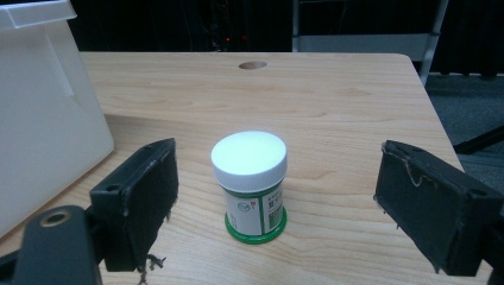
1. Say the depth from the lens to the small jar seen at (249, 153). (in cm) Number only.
13.9
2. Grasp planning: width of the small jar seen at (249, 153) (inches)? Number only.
1.2
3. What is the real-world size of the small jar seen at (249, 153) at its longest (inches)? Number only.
2.6
